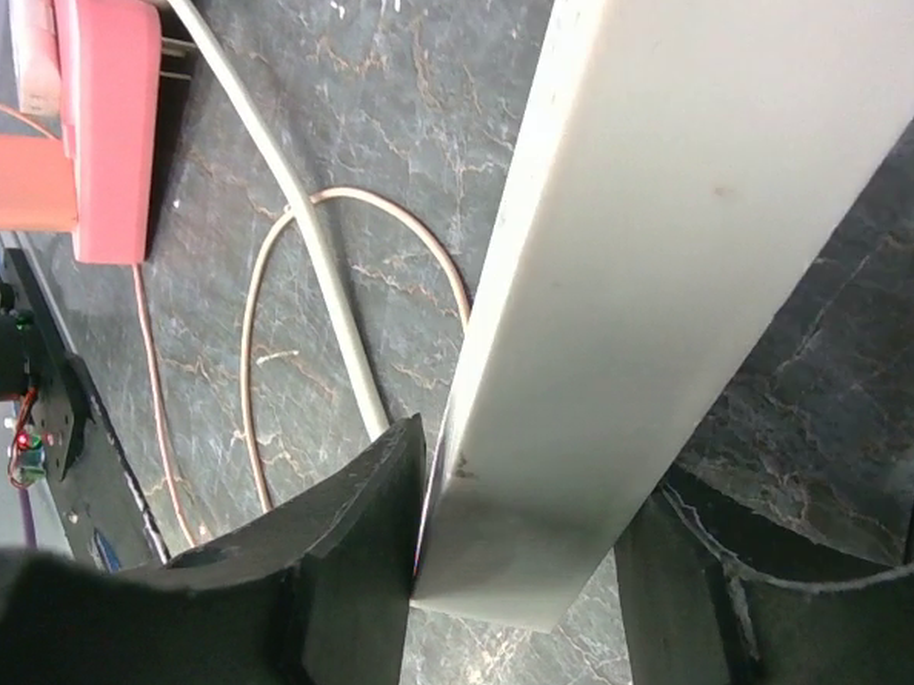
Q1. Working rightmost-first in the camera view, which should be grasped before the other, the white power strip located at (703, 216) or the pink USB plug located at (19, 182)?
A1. the white power strip

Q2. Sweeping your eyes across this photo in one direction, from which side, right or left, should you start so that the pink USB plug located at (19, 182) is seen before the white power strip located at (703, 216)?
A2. left

